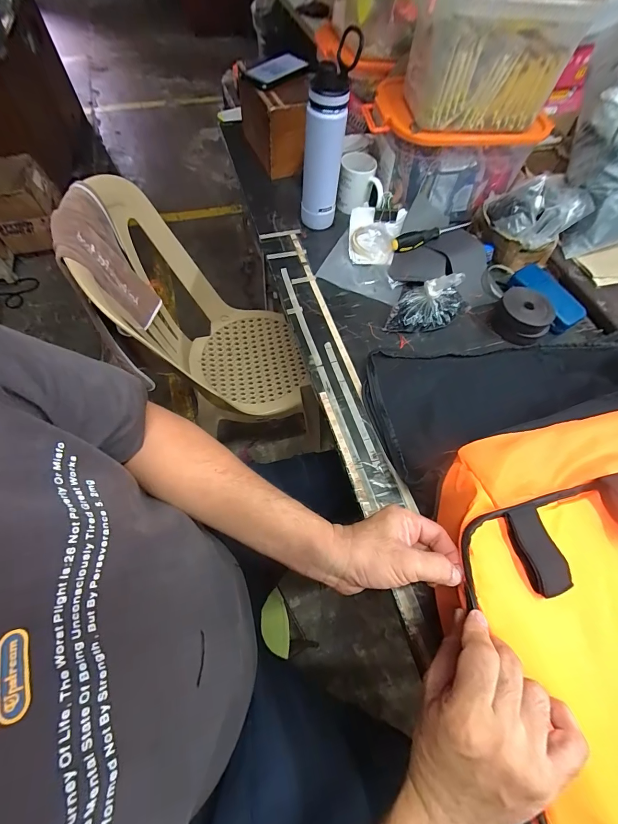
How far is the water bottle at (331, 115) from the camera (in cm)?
66.1
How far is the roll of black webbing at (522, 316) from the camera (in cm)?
65.0
